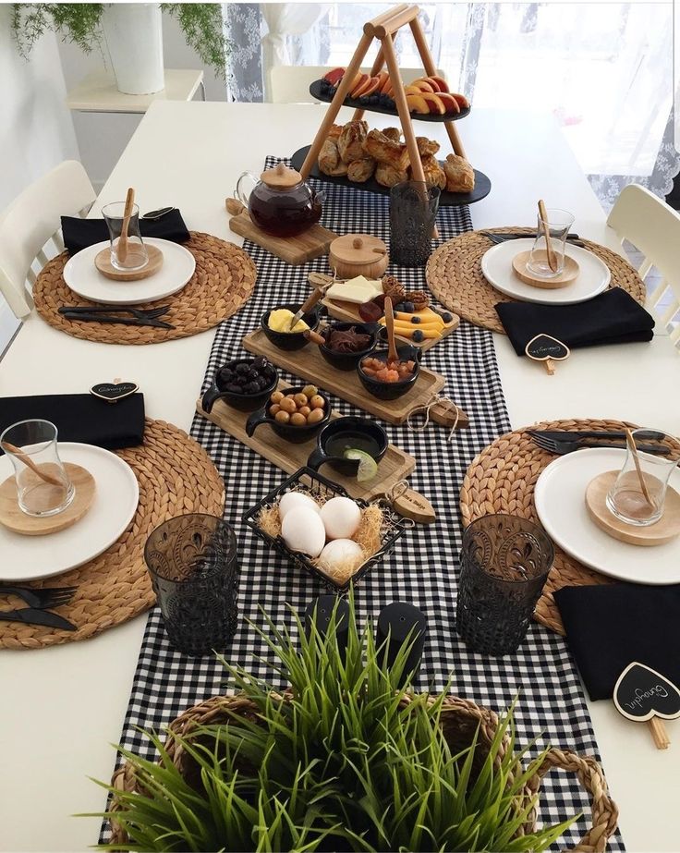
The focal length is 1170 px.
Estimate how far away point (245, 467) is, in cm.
169.8
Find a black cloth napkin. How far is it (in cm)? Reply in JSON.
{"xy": [578, 321], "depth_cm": 193.9}
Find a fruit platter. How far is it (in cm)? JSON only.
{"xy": [383, 101], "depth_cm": 220.5}
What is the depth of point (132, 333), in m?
1.93
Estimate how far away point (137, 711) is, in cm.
141.9
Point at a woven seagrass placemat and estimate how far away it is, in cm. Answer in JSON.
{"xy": [185, 305], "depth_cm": 199.2}
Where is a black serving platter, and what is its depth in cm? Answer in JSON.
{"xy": [384, 191], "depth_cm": 223.9}
